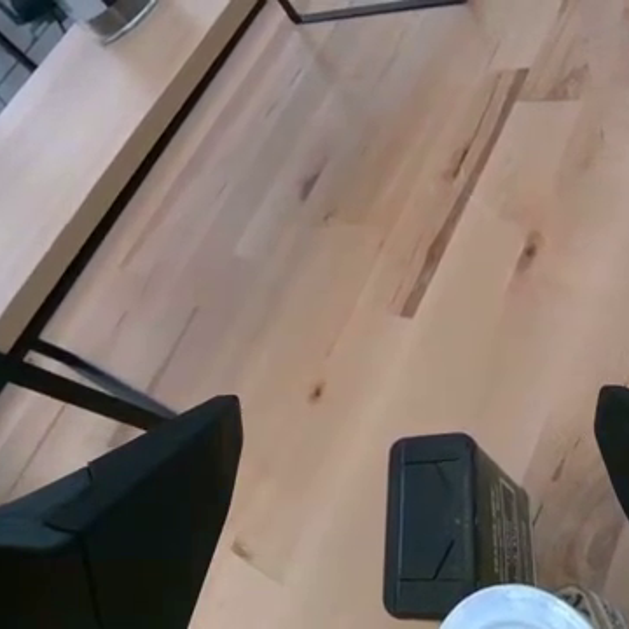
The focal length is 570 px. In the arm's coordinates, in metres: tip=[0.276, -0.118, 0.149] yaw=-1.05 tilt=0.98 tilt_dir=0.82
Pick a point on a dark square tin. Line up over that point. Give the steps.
Dark square tin: pixel (446, 523)
Going straight down, the gripper lands at: (546, 555)
Error right in the image ~ -0.018 m
Error up in the image ~ -0.002 m
Image right, in the arm's axes = (cos(yaw), sin(yaw)) = (cos(-1.05), sin(-1.05)) = (0.498, -0.867)
Image up, in the arm's axes = (-sin(yaw), cos(yaw)) = (0.867, 0.498)
Move = error right * image right + error up * image up = -0.018 * (0.498, -0.867) + (-0.002) * (0.867, 0.498) = (-0.011, 0.015) m
Goal = tip + move = (0.276, -0.118) + (-0.011, 0.015) = (0.265, -0.103) m
Distance to move = sqrt((-0.011)**2 + 0.015**2) = 0.019 m
Already lined up (within 0.02 m)? 0.019 < 0.02, so yes
